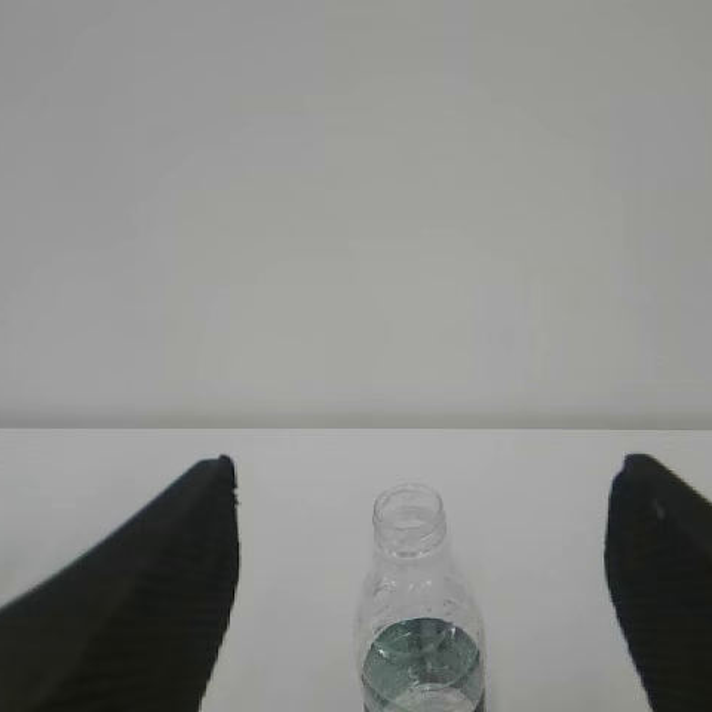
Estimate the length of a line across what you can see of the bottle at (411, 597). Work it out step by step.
Real size: about 4.9 cm
Edge pixels: (361, 597), (472, 597)
Size in the image = 472 - 361 = 111 px
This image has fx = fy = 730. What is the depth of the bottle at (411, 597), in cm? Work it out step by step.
Depth = focal length * real size / size in the image = 730 * 4.9 / 111 = 32.2 cm
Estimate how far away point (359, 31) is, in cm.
50.6
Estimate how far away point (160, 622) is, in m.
0.09
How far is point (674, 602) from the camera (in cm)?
9.6
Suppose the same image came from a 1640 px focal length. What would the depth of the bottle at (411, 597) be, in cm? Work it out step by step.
Depth = focal length * real size / size in the image = 1640 * 4.9 / 111 = 72.4 cm
